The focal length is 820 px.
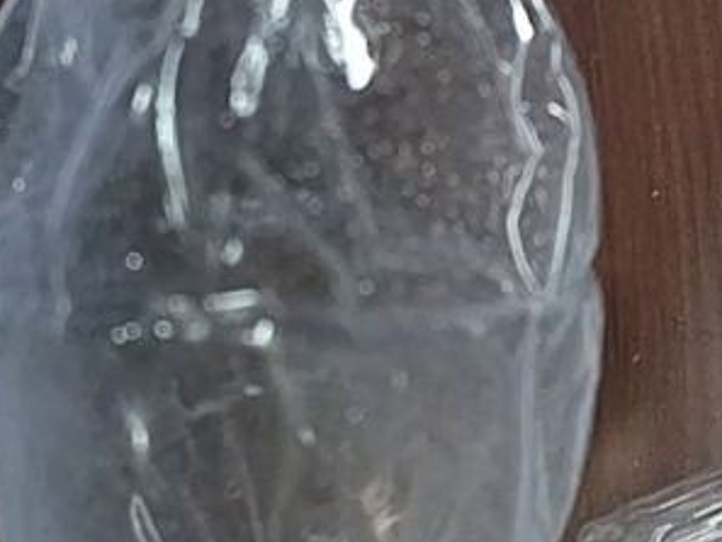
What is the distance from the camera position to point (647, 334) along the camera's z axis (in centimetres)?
37.0

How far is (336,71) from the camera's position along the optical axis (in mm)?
54

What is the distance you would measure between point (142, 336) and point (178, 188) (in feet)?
0.033

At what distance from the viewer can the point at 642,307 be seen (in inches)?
14.78

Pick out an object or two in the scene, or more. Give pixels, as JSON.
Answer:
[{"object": "unlabelled bottle", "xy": [288, 348]}]

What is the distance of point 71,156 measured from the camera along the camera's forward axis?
56 mm

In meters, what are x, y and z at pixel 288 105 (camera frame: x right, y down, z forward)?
(-0.005, -0.011, 0.053)

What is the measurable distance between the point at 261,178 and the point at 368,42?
0.012 meters

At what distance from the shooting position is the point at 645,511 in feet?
0.957

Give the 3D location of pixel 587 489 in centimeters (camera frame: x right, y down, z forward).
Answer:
(10.2, 9.7, 34.9)

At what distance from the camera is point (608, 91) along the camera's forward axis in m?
0.426

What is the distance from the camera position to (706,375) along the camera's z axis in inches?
13.99

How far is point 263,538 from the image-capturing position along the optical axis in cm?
5.2
